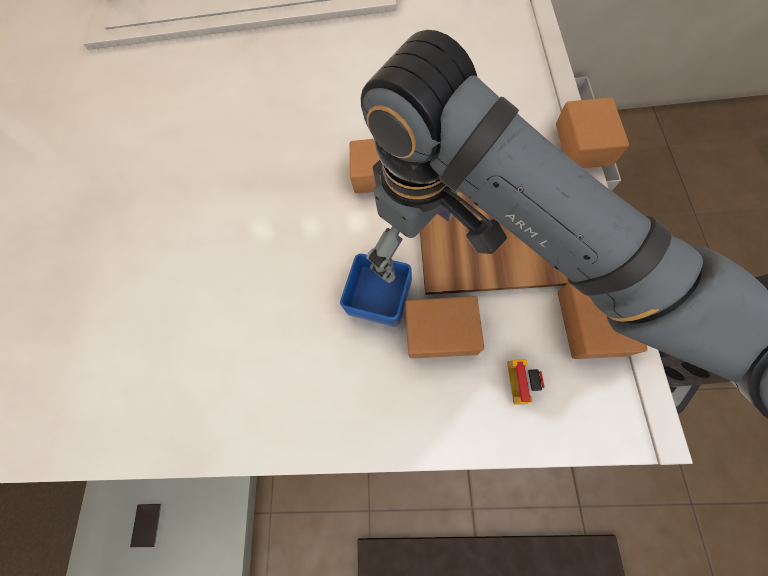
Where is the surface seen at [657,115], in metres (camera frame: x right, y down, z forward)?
(1.321, -0.833, 1.665)

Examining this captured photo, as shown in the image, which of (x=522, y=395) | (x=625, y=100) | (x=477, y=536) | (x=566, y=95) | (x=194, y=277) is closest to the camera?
(x=522, y=395)

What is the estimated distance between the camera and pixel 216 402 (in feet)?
1.718

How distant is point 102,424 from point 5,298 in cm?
32.7

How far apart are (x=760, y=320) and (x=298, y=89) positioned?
791 mm

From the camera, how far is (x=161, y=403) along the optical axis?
531 millimetres

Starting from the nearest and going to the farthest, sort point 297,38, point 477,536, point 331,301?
point 331,301 < point 297,38 < point 477,536

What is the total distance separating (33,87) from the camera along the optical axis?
808 millimetres

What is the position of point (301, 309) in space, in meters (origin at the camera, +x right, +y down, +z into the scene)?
(-0.134, 0.035, 0.561)

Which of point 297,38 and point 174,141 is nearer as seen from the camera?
point 174,141

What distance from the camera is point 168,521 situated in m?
1.216

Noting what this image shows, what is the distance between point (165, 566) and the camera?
1.171m

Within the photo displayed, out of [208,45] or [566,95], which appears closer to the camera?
[566,95]

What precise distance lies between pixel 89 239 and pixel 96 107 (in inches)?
13.47

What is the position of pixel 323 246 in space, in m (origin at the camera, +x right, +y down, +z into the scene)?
(-0.105, -0.072, 0.596)

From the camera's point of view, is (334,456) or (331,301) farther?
(331,301)

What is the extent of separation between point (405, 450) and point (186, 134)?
73.6cm

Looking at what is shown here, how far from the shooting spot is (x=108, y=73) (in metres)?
0.800

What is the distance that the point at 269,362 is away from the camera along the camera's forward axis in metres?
0.537

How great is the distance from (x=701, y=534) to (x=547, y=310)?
1239mm

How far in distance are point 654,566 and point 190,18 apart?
2.036 m

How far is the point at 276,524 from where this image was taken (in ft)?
4.052

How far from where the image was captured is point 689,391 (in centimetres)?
103.4
